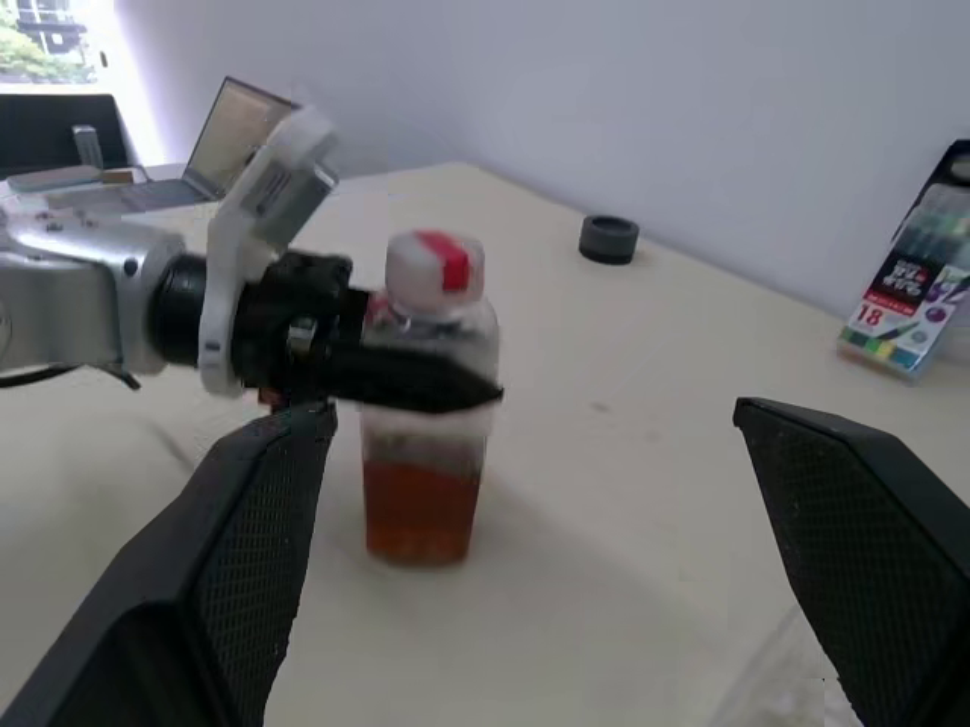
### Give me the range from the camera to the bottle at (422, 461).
25.0 cm

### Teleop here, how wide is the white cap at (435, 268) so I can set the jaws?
3.6 cm

